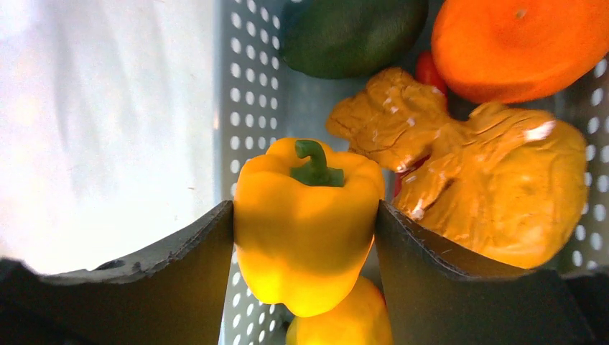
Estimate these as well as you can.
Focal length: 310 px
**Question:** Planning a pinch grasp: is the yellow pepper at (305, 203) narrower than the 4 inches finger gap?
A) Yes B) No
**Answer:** A

